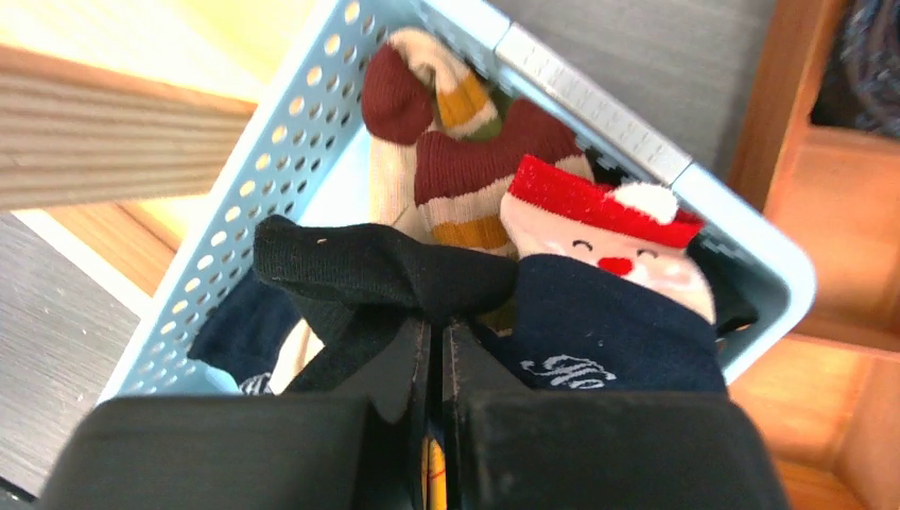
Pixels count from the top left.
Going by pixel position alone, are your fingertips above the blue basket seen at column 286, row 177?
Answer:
no
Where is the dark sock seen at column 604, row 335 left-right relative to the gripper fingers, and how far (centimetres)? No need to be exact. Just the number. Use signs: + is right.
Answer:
5
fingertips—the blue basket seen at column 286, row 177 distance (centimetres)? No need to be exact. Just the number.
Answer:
13
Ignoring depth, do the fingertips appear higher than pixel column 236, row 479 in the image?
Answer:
yes
